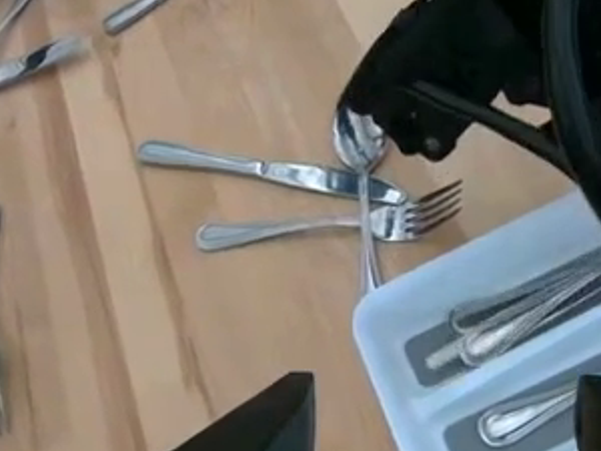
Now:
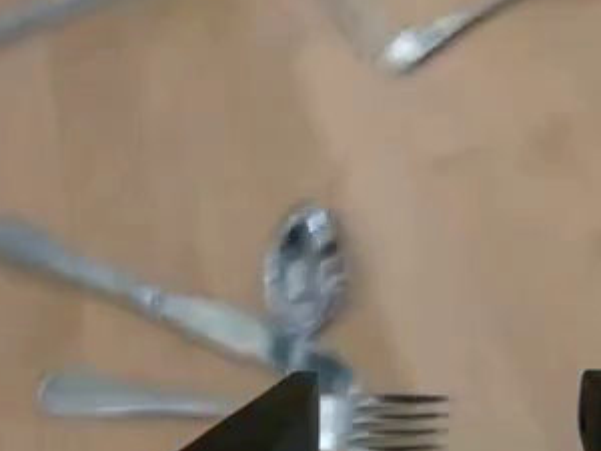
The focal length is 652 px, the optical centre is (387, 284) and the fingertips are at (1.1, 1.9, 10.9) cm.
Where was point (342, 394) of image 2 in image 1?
[394, 203]
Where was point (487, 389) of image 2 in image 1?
[488, 168]
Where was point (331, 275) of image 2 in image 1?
[377, 134]
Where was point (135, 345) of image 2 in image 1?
[253, 199]
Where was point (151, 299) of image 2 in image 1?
[259, 168]
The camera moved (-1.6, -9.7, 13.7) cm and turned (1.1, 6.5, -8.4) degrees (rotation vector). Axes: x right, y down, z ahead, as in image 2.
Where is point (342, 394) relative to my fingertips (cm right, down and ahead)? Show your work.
Same point in image 1: (394, 203)
Lens distortion: small
Without the rotation = (394, 203) rotated by (-1.1, -6.5, 8.4) degrees = (331, 212)
Parallax in y = 212 − 394 = -182 px
Pixels from centre = 212 − 284 = -72 px
Depth = (focal length × move down − pixels from centre × move ahead) / parallax = (652 × (-9.7) − (-72) × 13.7) / (-182) = (-6324.4 − (-986.4)) / (-182) = -5338 / (-182) = 29.3 cm
Right of the camera = (x − centre x) × depth / focal length = (342 − 387) × 29.3 / 652 = -2.0 cm
Down from the camera = (y − centre y) × depth / focal length = (394 − 284) × 29.3 / 652 = 4.9 cm
Offset = (right, down, depth) − fingertips = (-2.0, 4.9, 29.3) − (1.1, 1.9, 10.9) = (-3.1, 3.0, 18.4) cm
Is that point where the fingertips would close? no
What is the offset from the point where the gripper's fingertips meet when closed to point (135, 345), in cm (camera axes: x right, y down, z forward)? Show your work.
Same point in image 1: (253, 199)
Lens distortion: small
Without the rotation = (253, 199) rotated by (-1.1, -6.5, 8.4) degrees = (188, 185)
Parallax in y = 185 − 345 = -160 px
Pixels from centre = 185 − 284 = -99 px
Depth = (focal length × move down − pixels from centre × move ahead) / parallax = (652 × (-9.7) − (-99) × 13.7) / (-160) = (-6324.4 − (-1356.3)) / (-160) = -4968.1 / (-160) = 31.1 cm
Right of the camera = (x − centre x) × depth / focal length = (135 − 387) × 31.1 / 652 = -12.0 cm
Down from the camera = (y − centre y) × depth / focal length = (345 − 284) × 31.1 / 652 = 2.9 cm
Offset = (right, down, depth) − fingertips = (-12.0, 2.9, 31.1) − (1.1, 1.9, 10.9) = (-13.1, 1.0, 20.2) cm
Is that point where the fingertips would close? no
